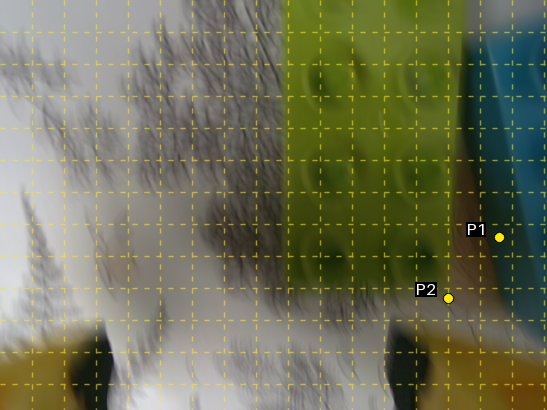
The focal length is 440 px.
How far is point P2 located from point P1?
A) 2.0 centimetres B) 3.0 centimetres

A

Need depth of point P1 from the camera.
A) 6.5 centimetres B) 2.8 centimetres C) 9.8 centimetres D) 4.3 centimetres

C

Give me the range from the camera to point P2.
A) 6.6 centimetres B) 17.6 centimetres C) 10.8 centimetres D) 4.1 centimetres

C

